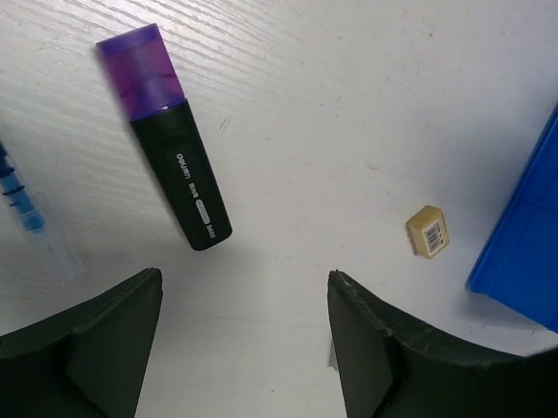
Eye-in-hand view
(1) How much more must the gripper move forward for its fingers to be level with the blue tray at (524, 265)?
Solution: 0.087 m ahead.
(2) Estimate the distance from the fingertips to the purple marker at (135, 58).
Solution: I estimate 0.099 m.
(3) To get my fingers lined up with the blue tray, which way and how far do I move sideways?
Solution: Looks like 0.215 m to the right.
